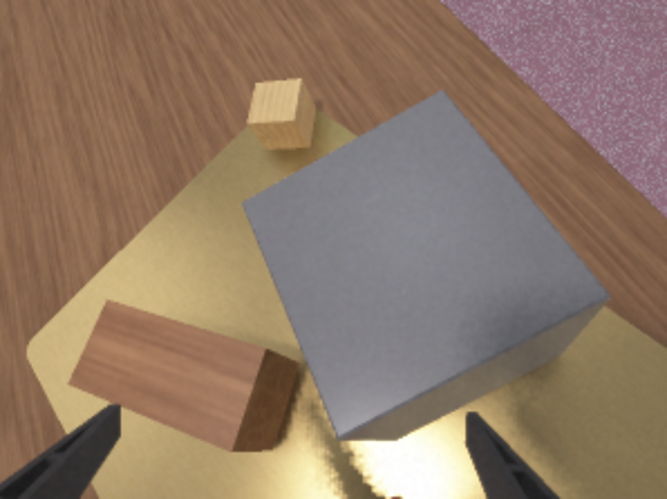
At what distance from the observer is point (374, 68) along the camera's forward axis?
0.287 meters

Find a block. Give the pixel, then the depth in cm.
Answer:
(186,377), 20.6 cm

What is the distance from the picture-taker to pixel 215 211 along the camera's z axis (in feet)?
0.924

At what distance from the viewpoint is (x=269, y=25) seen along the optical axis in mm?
324

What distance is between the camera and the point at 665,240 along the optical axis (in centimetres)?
21.3

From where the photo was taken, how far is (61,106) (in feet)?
1.162

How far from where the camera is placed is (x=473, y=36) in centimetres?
27.5

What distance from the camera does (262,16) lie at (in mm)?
329

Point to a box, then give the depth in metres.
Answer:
(417,274), 0.138 metres

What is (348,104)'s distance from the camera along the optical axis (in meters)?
0.283
